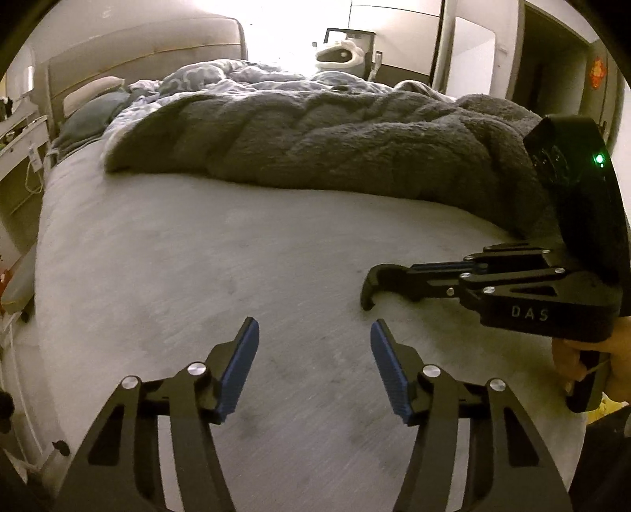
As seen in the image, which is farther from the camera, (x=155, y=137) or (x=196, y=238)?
(x=155, y=137)

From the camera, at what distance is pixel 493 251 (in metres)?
0.147

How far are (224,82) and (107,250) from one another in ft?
2.962

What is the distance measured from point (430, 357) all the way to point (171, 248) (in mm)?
214

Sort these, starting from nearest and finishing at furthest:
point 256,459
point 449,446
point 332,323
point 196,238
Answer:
point 449,446 → point 256,459 → point 332,323 → point 196,238

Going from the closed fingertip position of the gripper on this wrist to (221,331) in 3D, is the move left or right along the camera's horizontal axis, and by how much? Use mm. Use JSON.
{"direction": "left", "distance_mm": 56}

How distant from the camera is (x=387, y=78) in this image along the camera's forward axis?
1449mm

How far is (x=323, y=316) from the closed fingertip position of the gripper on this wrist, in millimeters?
20

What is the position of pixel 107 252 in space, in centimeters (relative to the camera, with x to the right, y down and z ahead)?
(-20.2, -0.7, 17.4)

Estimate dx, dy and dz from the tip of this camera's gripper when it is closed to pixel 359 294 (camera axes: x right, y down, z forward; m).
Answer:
(0.032, -0.011, 0.032)

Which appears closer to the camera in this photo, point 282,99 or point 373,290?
point 373,290

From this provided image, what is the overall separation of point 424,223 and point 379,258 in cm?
7.6

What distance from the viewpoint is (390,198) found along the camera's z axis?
24.2cm

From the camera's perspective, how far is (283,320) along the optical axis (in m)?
0.145

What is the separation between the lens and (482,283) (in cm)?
11.0

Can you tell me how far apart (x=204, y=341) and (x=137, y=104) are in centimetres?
99.4

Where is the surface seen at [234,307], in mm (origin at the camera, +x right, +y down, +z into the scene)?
(-51, 31, 150)

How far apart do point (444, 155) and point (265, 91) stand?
8.76 inches

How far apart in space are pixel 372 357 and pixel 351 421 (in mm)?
41

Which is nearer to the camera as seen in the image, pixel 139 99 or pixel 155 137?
pixel 155 137

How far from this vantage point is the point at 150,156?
268 mm

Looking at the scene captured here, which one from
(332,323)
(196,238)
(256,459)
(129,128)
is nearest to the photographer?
(256,459)

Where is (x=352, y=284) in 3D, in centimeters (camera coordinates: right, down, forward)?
(2.8, 1.7, 16.8)

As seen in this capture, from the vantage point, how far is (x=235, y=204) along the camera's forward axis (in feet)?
0.745

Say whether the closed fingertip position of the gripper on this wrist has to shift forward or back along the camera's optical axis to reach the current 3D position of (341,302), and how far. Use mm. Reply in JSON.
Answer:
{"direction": "forward", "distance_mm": 26}

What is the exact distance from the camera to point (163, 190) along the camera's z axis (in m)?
0.248

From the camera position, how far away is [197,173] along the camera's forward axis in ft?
0.890
